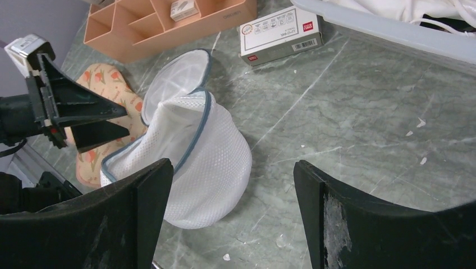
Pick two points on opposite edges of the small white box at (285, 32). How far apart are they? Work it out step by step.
Actual span: about 11.0 cm
Edge pixels: (241, 45), (319, 22)
Span in pixels = sqrt((319 - 241)^2 + (45 - 22)^2) = 81 px
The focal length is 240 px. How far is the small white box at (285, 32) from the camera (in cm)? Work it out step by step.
Depth = focal length * actual span / span in pixels = 240 * 11.0 / 81 = 32.6 cm
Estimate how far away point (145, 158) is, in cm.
31.7
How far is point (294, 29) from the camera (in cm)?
32.1
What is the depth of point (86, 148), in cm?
37.3
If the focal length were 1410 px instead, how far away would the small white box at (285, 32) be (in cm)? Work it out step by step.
Depth = focal length * actual span / span in pixels = 1410 * 11.0 / 81 = 191.5 cm
